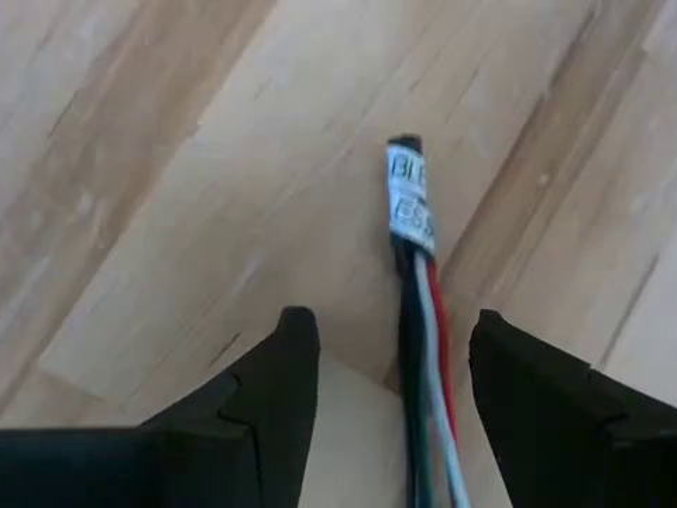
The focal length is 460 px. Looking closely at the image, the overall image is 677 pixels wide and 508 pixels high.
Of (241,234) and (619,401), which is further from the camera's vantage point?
(241,234)

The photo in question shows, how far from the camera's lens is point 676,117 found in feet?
0.359

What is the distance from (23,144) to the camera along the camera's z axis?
80 millimetres

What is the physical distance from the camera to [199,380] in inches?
3.50

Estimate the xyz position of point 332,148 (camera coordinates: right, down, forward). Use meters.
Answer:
(-0.001, -0.021, 0.092)

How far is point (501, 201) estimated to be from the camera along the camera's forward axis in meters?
0.100

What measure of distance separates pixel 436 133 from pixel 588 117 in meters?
0.039

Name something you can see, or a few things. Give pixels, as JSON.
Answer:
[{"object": "cables", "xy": [415, 254]}]

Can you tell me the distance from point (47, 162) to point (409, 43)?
0.073m

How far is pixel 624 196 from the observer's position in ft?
0.351

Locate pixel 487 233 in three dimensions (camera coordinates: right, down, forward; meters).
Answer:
(0.033, -0.005, 0.100)

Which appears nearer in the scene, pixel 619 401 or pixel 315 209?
pixel 619 401

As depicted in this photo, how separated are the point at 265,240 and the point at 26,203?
0.042 metres

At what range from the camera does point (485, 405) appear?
0.302ft

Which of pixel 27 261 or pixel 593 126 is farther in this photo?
pixel 593 126

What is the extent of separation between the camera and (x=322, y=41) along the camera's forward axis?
9.0 cm

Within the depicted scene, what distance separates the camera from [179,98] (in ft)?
0.279

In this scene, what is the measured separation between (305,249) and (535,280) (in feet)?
0.175
